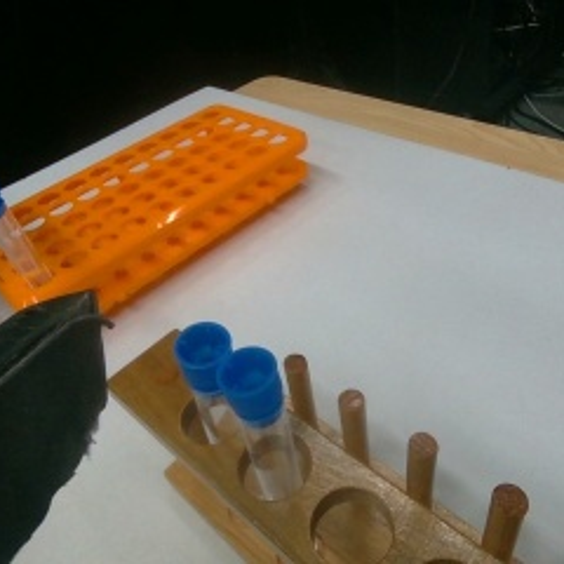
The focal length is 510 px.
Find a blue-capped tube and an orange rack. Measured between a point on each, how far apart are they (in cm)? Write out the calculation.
Blue-capped tube: at (250, 381), depth ~ 13.7 cm
Orange rack: at (118, 222), depth ~ 34.8 cm
Gap across the image ~ 12.9 cm
Depth gap = 34.8 - 13.7 = 21.1 cm
Total distance = sqrt(gap across the image**2 + depth gap**2) = sqrt(12.9**2 + 21.1**2) = 24.7 cm
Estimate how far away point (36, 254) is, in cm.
30.3
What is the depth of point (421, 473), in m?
0.17
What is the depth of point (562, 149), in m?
0.46
